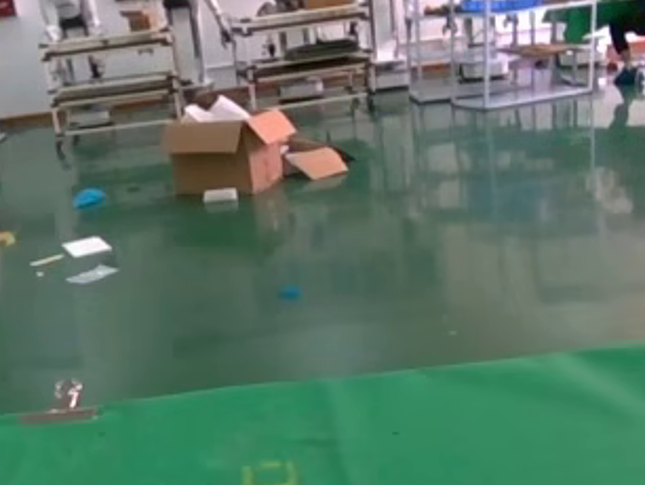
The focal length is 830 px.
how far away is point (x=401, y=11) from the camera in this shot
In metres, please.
It's roughly 6.941m from the lens.
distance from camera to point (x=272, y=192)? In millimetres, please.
4673mm or so.
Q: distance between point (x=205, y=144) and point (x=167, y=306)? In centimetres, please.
roughly 130.0cm
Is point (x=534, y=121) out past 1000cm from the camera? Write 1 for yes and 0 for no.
0
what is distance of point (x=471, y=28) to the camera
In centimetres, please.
Around 664.7cm.
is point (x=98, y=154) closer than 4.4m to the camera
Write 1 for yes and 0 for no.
0
